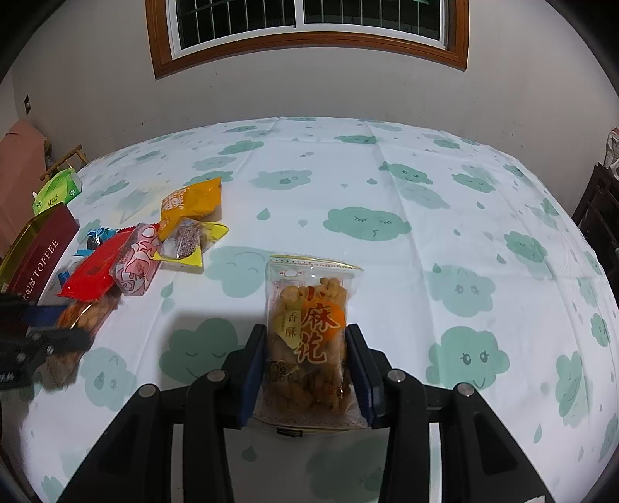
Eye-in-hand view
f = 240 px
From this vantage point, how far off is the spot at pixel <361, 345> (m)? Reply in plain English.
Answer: From the look of it, the spot at pixel <361, 345> is 0.09 m from the camera.
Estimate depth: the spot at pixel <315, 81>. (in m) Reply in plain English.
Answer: From where the picture was taken, the spot at pixel <315, 81> is about 0.82 m away.
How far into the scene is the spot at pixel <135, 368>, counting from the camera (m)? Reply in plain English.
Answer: Relative to the camera, the spot at pixel <135, 368> sits at a depth of 0.11 m.
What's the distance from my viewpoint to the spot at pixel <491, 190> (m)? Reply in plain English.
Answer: The depth of the spot at pixel <491, 190> is 0.24 m.
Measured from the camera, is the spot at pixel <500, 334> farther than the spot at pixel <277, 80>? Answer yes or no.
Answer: no
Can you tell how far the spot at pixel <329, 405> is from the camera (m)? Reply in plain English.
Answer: The camera is separated from the spot at pixel <329, 405> by 0.09 m.
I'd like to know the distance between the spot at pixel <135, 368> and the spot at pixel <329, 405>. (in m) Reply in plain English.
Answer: The straight-line distance between the spot at pixel <135, 368> and the spot at pixel <329, 405> is 0.12 m.
